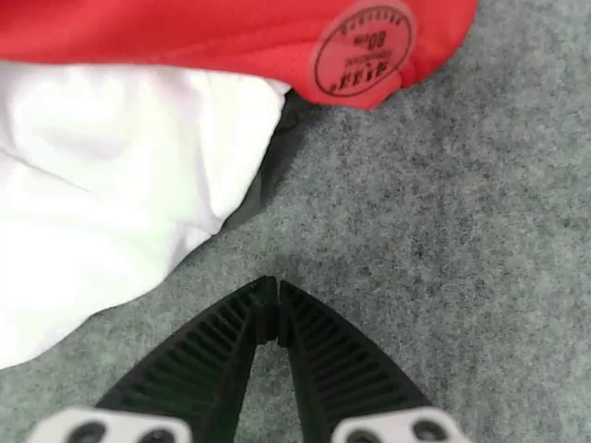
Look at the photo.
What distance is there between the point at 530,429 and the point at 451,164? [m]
0.095
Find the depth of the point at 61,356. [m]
0.127
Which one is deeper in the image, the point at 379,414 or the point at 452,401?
point at 452,401
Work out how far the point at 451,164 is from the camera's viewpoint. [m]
0.147
